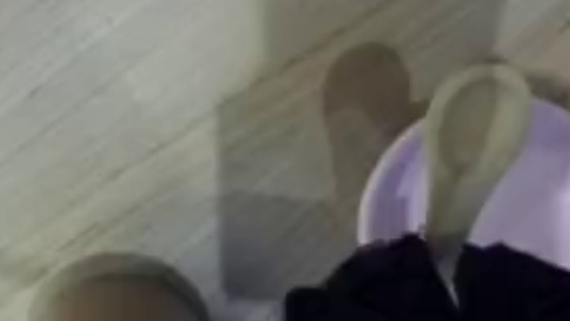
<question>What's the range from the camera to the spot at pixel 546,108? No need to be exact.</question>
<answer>22 centimetres</answer>
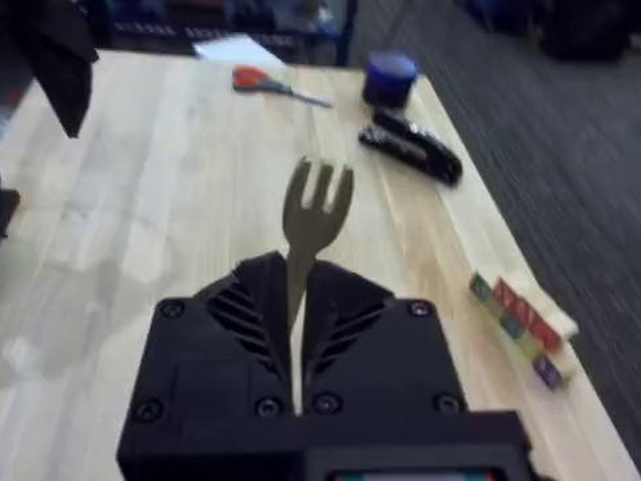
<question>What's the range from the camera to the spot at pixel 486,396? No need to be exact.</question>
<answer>55 centimetres</answer>
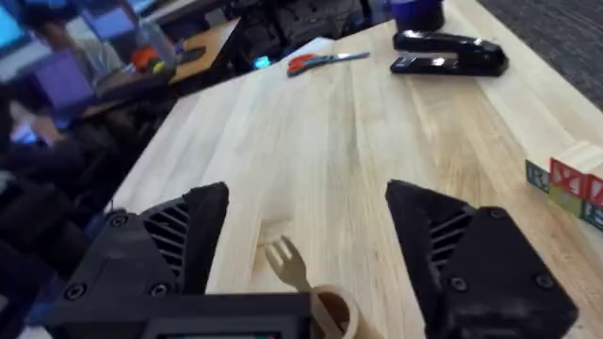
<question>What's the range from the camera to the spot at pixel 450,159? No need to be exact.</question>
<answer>41 centimetres</answer>
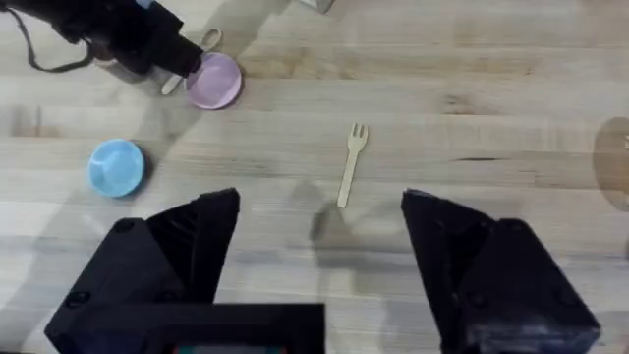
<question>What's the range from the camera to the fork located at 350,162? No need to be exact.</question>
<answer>46 centimetres</answer>
